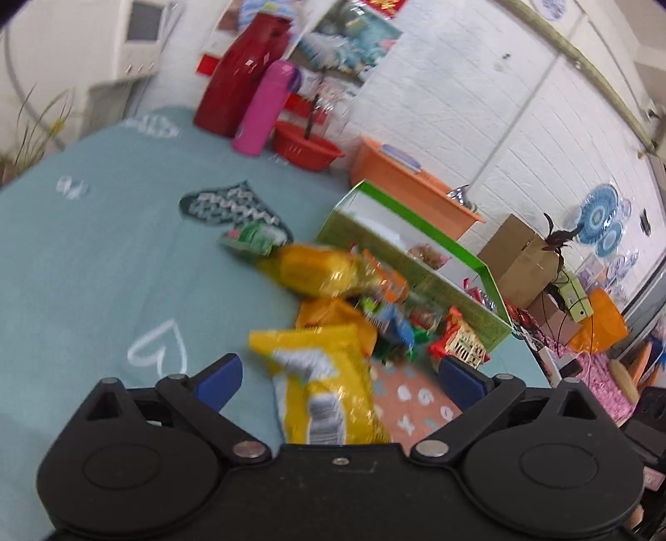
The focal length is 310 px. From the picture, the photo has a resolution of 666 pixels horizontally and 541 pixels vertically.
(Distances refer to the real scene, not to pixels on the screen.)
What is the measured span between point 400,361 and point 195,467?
275mm

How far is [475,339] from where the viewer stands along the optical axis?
324mm

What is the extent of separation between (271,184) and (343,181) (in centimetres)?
26.2

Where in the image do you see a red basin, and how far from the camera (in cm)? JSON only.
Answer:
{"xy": [308, 146], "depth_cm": 56.7}

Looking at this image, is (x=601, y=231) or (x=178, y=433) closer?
(x=178, y=433)

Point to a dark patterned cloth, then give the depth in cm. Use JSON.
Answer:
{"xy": [225, 204], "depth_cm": 35.8}

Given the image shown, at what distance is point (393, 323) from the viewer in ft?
0.841

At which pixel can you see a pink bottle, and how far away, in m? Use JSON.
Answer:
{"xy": [267, 108], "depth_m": 0.476}

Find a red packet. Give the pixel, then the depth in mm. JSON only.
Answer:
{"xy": [458, 341], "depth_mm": 310}

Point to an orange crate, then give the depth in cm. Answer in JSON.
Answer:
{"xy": [408, 183], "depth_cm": 56.2}

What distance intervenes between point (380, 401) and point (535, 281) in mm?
937

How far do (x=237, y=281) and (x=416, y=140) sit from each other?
0.685 metres

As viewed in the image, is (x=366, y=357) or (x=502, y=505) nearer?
(x=502, y=505)

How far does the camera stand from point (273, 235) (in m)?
0.298

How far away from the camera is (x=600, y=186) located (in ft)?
2.886

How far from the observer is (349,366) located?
200mm

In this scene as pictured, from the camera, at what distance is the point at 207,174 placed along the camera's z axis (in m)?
0.394

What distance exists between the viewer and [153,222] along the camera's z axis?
26.3cm

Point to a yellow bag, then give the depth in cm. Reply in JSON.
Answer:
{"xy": [325, 387], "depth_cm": 17.7}

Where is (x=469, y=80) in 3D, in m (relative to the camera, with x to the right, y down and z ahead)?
(0.342, -0.550, 0.644)

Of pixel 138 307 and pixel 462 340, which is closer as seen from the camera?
pixel 138 307

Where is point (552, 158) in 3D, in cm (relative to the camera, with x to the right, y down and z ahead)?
(71.3, -42.8, 80.3)

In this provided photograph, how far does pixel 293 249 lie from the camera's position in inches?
11.19
